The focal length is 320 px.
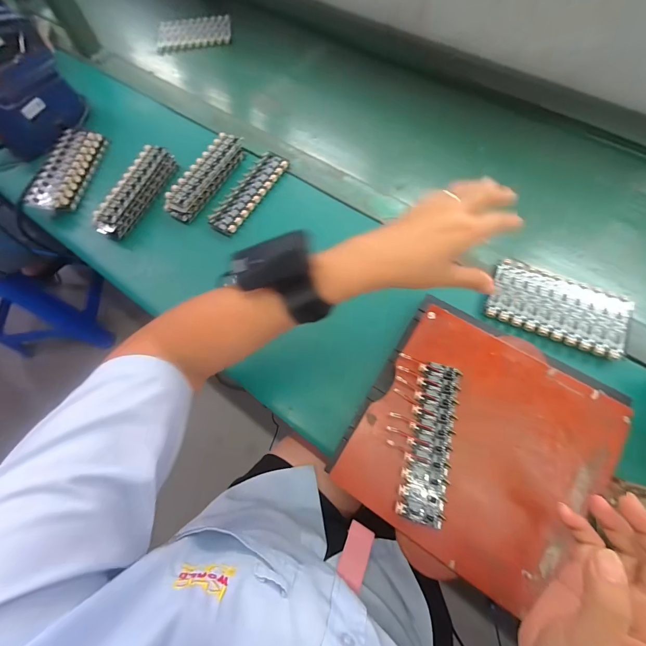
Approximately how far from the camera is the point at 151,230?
0.503 meters

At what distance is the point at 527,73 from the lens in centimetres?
59.5

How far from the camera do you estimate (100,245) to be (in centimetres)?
48.6

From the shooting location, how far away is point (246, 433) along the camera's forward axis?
855mm

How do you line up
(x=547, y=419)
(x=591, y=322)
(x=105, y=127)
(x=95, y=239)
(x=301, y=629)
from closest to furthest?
1. (x=301, y=629)
2. (x=547, y=419)
3. (x=591, y=322)
4. (x=95, y=239)
5. (x=105, y=127)

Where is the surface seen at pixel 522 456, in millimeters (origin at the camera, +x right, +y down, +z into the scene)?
(205, 137, 326)

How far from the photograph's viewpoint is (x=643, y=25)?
0.478m

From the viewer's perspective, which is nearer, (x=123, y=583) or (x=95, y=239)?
(x=123, y=583)

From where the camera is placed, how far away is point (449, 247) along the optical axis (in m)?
0.263

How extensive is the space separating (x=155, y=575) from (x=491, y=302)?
1.410 ft

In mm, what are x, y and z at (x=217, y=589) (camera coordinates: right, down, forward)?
(-69, 173, 207)

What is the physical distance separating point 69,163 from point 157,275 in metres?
0.248

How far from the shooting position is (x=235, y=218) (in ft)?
1.601

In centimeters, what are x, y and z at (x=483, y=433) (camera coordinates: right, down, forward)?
(16.9, 11.5, 33.4)

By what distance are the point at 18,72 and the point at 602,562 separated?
2.965 ft

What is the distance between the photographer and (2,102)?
0.498 m

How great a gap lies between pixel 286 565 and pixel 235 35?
0.943 metres

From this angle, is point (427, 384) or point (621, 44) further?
point (621, 44)

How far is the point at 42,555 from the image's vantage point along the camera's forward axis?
0.502ft

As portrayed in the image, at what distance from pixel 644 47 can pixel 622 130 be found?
11.2cm

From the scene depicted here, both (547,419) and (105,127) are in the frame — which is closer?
(547,419)

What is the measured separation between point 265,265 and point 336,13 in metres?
0.806

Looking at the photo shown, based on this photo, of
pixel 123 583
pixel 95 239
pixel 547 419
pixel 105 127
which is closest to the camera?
pixel 123 583
